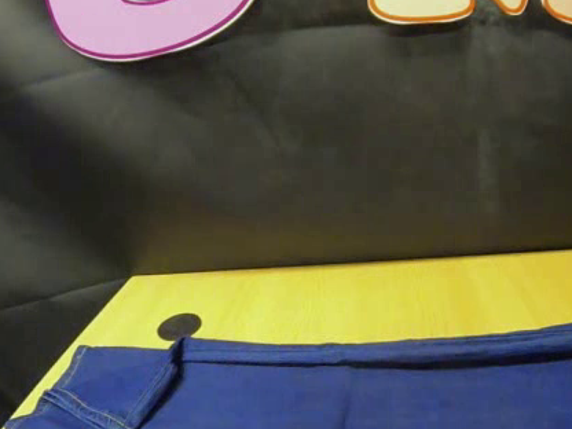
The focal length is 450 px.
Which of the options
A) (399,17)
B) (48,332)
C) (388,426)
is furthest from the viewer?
(48,332)

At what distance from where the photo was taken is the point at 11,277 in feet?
1.941

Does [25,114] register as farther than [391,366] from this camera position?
Yes

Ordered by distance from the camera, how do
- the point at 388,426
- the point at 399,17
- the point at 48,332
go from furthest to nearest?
the point at 48,332 > the point at 399,17 > the point at 388,426

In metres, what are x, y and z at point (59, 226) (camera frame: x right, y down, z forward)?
(-0.322, 0.009, 0.571)

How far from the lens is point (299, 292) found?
0.537m

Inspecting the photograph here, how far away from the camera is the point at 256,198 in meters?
0.536

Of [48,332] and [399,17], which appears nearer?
[399,17]

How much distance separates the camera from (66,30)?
444 mm

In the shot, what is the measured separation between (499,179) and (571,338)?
234 mm

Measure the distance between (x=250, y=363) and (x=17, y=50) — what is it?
52.0 centimetres

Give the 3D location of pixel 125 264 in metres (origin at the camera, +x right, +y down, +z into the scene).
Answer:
(-0.233, 0.078, 0.605)

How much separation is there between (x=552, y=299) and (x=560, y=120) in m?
0.237

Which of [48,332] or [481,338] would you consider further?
[48,332]

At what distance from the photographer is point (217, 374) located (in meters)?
0.391

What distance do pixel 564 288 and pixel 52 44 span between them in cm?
70.2

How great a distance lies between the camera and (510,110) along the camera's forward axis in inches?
17.45

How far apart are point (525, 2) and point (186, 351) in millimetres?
567

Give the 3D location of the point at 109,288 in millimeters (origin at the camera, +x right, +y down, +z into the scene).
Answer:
(-268, 120, 619)

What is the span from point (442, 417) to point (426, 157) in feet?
1.045

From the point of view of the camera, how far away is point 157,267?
23.82 inches

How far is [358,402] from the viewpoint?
0.331 meters

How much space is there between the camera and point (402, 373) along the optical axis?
356mm
